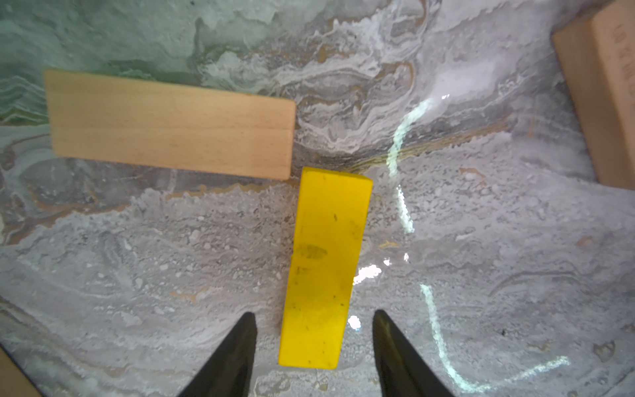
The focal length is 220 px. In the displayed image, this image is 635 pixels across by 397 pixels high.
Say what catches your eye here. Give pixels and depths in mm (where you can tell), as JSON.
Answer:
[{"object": "wood block", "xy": [172, 126], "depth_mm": 84}, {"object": "yellow building block", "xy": [326, 268]}]

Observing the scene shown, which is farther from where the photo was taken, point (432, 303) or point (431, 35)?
point (432, 303)

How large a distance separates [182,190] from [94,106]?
0.133 feet

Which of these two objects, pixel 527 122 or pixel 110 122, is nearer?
pixel 110 122

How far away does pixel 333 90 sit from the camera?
0.097 m

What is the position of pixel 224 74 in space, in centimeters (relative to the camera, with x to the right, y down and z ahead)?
(-3.8, -4.8, 9.4)

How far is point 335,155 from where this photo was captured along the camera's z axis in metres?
0.103

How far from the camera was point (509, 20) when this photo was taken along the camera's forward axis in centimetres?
9.4

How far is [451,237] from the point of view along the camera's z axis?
114 mm

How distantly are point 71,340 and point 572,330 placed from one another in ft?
0.916

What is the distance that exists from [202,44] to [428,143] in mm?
106

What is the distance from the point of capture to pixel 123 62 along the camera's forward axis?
0.299ft

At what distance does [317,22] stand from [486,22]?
0.072m

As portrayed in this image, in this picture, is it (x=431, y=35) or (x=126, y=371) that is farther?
(x=126, y=371)

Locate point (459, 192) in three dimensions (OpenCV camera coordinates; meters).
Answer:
(0.071, -0.001, 0.109)

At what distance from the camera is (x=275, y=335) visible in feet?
0.398

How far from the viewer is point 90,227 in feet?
0.342

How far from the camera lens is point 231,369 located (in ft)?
0.224
